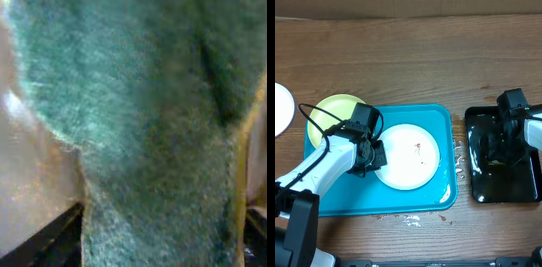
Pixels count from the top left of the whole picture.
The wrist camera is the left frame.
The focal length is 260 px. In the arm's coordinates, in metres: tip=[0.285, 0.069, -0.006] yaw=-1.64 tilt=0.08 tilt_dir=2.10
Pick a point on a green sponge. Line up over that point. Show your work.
Green sponge: at (155, 98)
Spot straight below the gripper: (159, 217)
Error right in the picture ≈ -0.001 m
Error up in the picture ≈ 0.047 m
Picture right, in the arm's axes = (cos(yaw), sin(yaw)) = (cos(-1.64), sin(-1.64)) = (-0.069, -0.998)
Picture up, in the arm's axes = (-sin(yaw), cos(yaw)) = (0.998, -0.069)
Move = error right * picture right + error up * picture up = -0.001 * (-0.069, -0.998) + 0.047 * (0.998, -0.069) = (0.047, -0.002) m
Target = tip + move = (0.285, 0.069) + (0.047, -0.002) = (0.332, 0.067) m
Distance to move = sqrt(0.047^2 + (-0.002)^2) = 0.047 m
Lined up before moving (within 0.02 m)? 0.047 >= 0.02, so no
